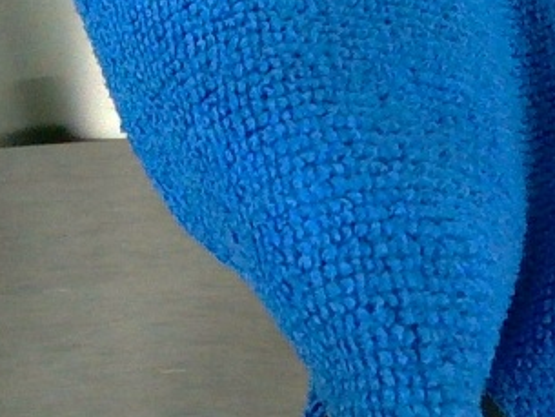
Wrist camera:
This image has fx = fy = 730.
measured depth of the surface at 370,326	7.4 cm
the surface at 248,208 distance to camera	8.7 cm
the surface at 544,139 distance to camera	13.0 cm
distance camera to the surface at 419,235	7.9 cm
